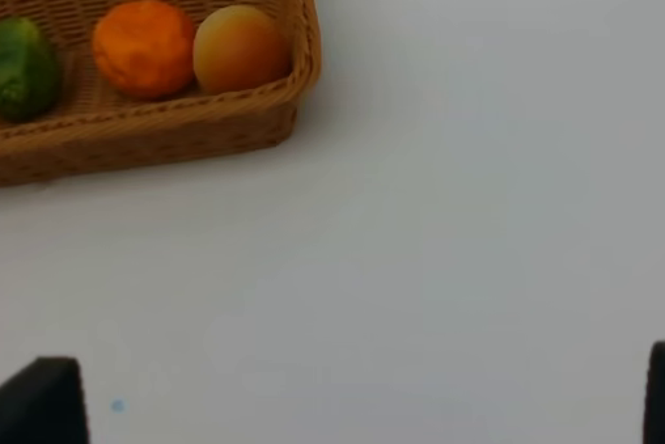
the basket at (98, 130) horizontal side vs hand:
left
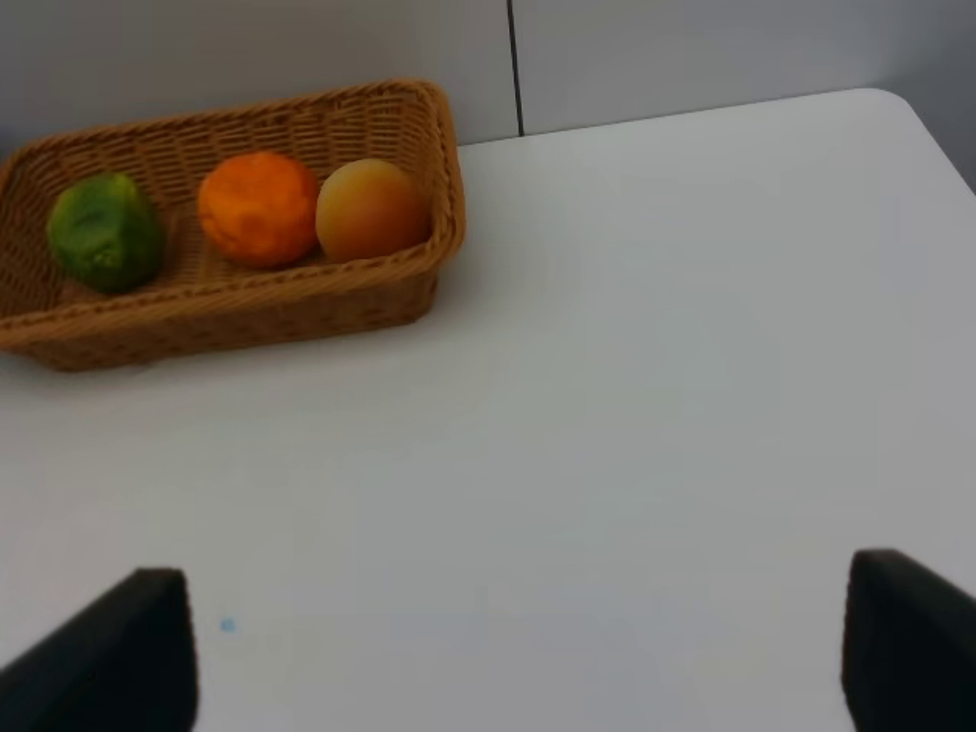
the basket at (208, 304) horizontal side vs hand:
left
